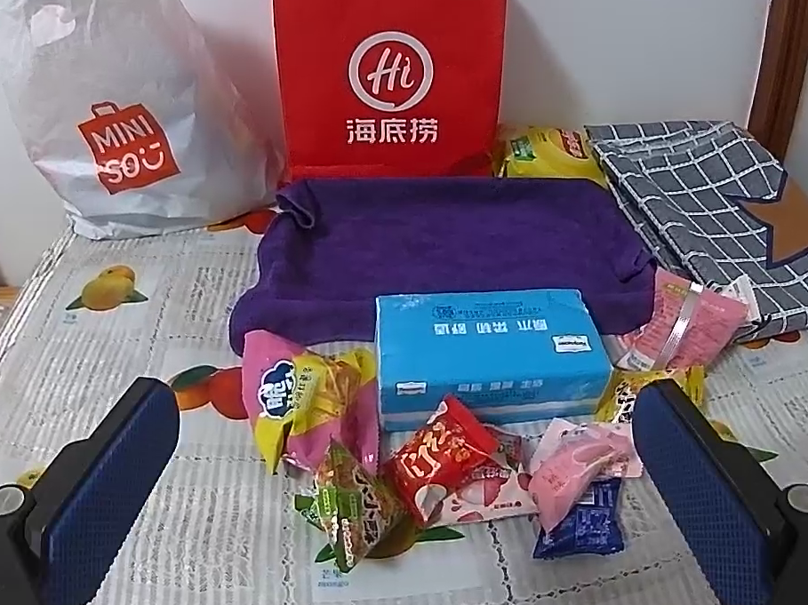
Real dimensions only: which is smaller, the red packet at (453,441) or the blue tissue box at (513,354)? red packet
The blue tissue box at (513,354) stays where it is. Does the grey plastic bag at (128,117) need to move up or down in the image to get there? down
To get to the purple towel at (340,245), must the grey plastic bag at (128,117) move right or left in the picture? right
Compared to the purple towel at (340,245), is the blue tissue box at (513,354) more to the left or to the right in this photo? right
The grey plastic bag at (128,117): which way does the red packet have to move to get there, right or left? left
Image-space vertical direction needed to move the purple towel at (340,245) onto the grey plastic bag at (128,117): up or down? up
